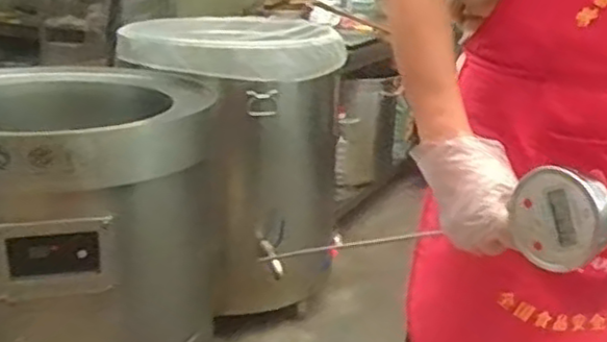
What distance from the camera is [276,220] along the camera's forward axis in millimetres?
2098

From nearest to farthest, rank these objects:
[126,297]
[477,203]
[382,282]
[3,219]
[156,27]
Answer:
[477,203]
[3,219]
[126,297]
[156,27]
[382,282]

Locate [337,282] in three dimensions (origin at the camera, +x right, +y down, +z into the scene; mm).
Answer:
(130, 416, 2711)

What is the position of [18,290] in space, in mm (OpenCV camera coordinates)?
(-540, 228, 1429)

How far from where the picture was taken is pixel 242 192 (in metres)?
2.03

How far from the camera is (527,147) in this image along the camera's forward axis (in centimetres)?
85.3

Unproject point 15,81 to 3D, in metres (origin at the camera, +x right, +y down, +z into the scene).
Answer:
(-0.742, -0.229, 1.960)

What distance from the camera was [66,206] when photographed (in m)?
1.40

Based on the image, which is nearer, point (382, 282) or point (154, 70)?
point (154, 70)

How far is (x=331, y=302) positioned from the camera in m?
2.49

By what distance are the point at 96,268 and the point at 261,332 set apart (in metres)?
0.88

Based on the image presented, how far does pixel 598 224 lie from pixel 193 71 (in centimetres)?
147.4

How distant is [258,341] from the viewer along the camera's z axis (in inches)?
86.22

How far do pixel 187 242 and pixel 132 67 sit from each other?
2.271 feet

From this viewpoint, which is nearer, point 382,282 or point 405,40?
point 405,40

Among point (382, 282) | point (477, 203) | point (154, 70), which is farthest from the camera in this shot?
point (382, 282)

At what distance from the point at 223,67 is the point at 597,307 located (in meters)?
1.34

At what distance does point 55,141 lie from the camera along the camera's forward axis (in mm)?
1318

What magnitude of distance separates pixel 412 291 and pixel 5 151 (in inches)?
28.75

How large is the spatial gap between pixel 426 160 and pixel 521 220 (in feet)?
0.44

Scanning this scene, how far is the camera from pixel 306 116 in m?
2.18

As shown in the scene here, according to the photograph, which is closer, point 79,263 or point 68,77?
point 79,263

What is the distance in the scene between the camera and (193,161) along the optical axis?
1.59 meters
